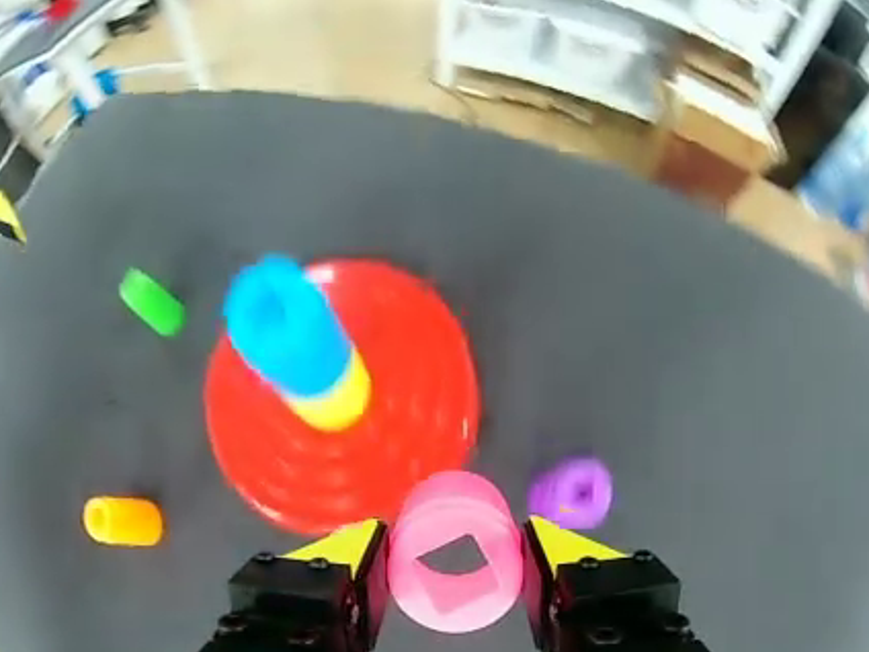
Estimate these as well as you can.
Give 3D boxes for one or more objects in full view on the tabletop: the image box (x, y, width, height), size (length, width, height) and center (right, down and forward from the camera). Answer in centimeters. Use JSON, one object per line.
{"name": "green block", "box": [119, 269, 65, 67], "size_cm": [3.1, 2.6, 5.2], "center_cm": [-20.0, -1.8, 26.4]}

